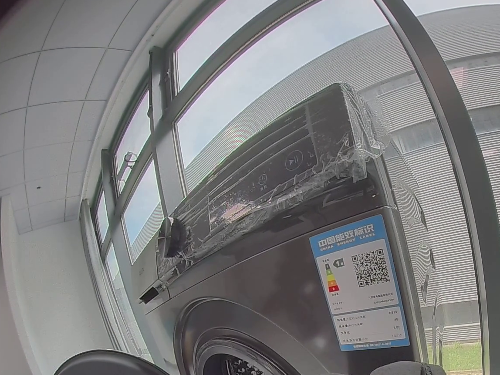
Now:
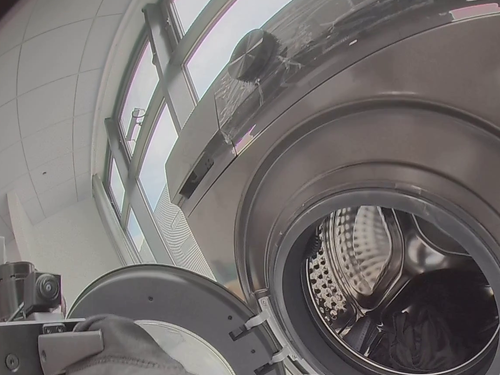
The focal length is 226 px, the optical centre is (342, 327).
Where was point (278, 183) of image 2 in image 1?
[194, 325]
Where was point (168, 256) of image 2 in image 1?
hidden
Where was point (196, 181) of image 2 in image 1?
[149, 297]
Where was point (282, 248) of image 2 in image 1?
[200, 362]
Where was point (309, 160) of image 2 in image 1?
[207, 320]
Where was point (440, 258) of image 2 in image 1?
hidden
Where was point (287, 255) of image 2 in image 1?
[203, 366]
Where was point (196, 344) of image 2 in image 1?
out of view
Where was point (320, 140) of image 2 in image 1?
[210, 312]
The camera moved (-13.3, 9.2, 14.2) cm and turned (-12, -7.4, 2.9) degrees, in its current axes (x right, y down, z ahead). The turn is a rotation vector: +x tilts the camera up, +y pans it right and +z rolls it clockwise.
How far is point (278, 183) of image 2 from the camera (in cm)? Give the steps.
In image 1: (194, 325)
Lens distortion: too large to triangulate
Depth ≈ 21.7 cm
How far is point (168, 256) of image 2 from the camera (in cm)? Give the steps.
In image 1: hidden, so can't triangulate
Depth ≈ 197.2 cm
